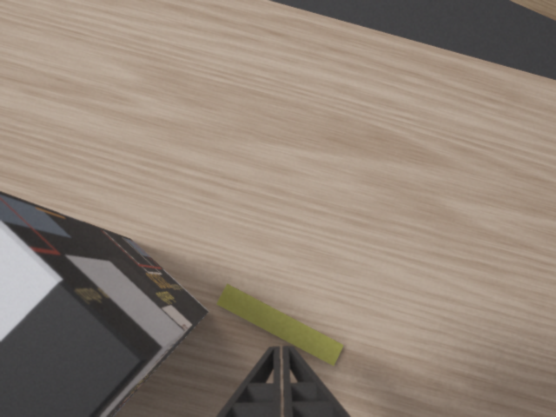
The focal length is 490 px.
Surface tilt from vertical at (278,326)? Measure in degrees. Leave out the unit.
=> 90
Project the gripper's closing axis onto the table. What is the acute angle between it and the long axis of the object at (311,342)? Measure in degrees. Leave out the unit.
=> 28
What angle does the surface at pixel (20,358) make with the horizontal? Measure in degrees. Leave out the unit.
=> 0
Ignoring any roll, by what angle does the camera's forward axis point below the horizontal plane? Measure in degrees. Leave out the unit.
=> 81
